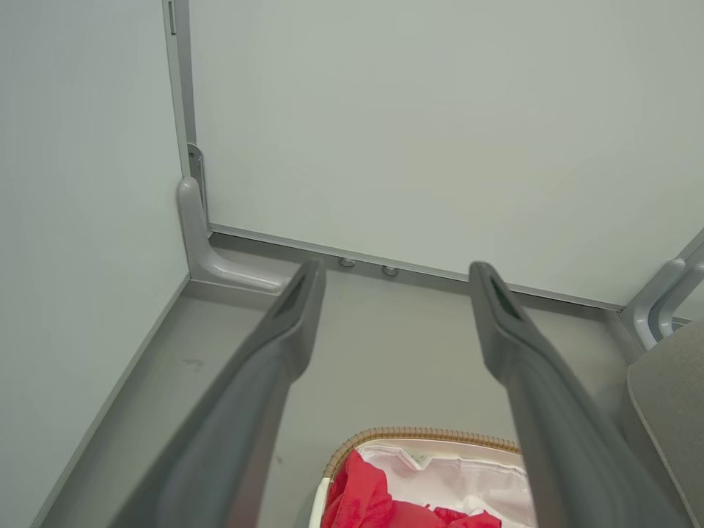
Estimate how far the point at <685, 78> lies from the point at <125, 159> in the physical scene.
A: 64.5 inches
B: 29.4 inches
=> B
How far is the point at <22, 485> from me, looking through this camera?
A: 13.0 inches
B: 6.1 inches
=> A
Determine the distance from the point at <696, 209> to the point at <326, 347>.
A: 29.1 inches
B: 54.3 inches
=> A
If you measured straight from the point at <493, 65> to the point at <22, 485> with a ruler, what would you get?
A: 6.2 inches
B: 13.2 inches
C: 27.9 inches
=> C
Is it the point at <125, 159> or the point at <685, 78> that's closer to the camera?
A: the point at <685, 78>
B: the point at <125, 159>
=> B
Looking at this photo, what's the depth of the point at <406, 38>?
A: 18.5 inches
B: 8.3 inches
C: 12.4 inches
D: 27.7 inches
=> A
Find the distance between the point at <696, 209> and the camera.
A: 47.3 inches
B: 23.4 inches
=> B
